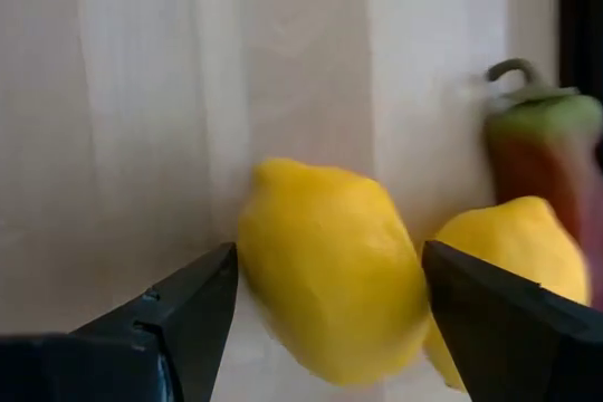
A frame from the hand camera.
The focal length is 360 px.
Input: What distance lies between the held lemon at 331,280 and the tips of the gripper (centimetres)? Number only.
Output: 2.5
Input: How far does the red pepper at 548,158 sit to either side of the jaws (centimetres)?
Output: right by 8.4
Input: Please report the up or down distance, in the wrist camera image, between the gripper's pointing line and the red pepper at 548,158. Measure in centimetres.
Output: up by 2.4
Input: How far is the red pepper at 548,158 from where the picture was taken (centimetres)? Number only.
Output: 13.2
